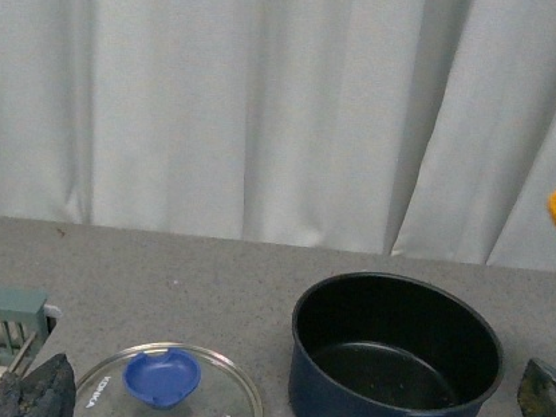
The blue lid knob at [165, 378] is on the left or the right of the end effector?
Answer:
Left.
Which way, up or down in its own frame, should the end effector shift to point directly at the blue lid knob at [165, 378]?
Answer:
Down.
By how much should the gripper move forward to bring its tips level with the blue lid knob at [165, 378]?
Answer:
9.9 in.
